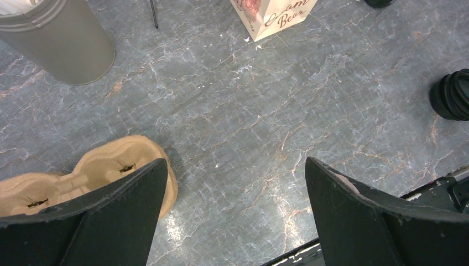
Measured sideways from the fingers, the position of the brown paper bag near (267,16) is 5.0 cm right.
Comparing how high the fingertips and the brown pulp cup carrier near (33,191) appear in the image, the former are higher.
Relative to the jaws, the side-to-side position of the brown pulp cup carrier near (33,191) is 23.1 cm left.
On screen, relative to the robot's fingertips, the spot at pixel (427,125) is higher.
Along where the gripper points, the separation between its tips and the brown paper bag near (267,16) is 29.1 cm.
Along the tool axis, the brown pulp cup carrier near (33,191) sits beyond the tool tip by 4.1 cm.
